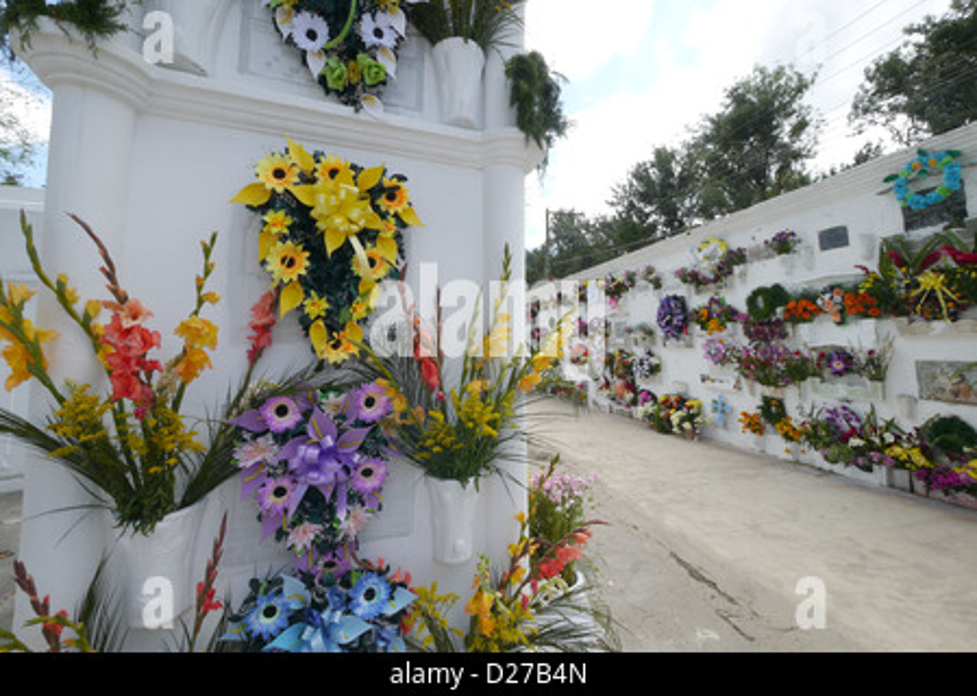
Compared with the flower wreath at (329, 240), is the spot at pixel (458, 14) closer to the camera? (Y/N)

N

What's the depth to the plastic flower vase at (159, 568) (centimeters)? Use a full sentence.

In camera coordinates, the plastic flower vase at (159, 568) has a depth of 96.9 cm.

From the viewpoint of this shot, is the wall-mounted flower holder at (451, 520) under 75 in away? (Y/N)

Y

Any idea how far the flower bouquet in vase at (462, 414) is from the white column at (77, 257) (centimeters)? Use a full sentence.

Taking depth into account, the flower bouquet in vase at (462, 414) and the white column at (77, 257) are 85.2 cm apart.

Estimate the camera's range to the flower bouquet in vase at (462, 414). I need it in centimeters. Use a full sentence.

The range from the camera to the flower bouquet in vase at (462, 414) is 115.7 cm.

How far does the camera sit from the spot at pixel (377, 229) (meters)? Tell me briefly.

The depth of the spot at pixel (377, 229) is 1.200 m.

